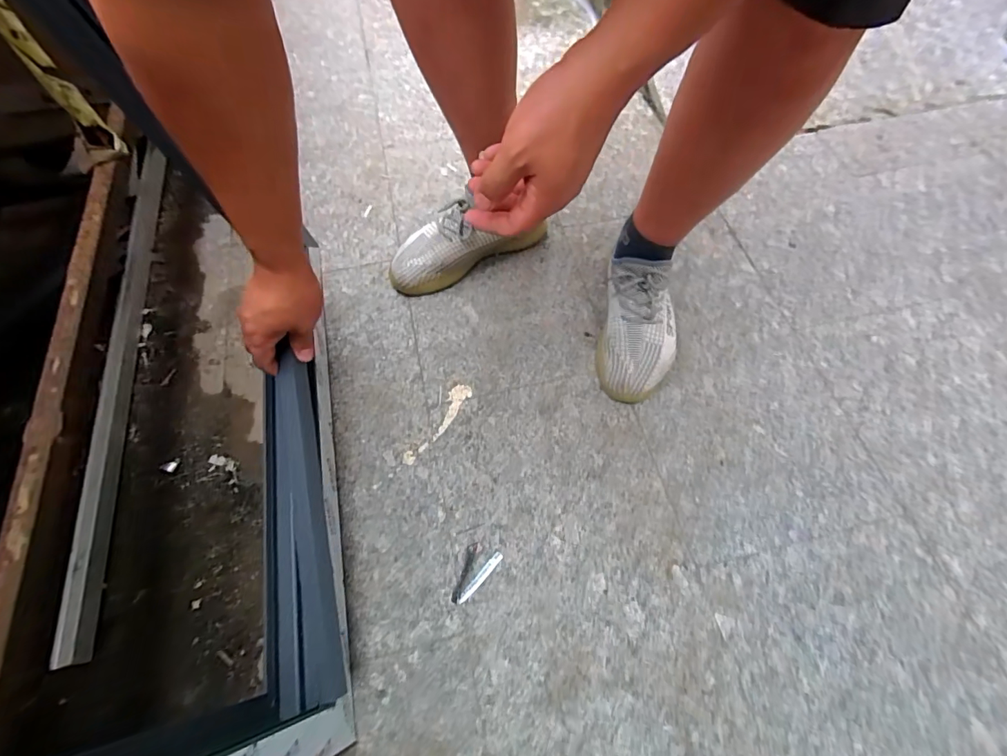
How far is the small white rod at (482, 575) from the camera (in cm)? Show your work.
Edges: (501, 553), (457, 604)
Physical size ≈ 8.5 cm
Apparent size = sqrt((501 - 457)^2 + (604 - 553)^2) = 67 px
Focal length ≈ 460 px
Depth = focal length * physical size / apparent size = 460 * 8.5 / 67 = 58.4 cm
